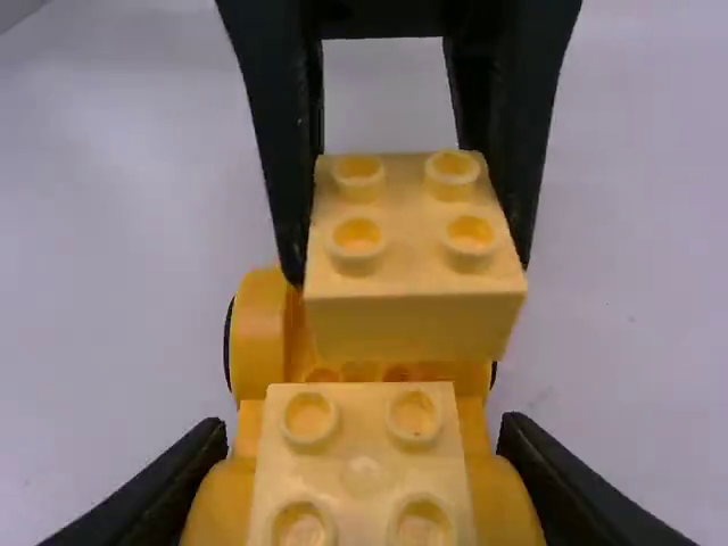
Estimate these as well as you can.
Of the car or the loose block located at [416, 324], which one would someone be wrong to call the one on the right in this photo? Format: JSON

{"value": "the car"}

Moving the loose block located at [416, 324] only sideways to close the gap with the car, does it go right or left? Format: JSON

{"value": "left"}

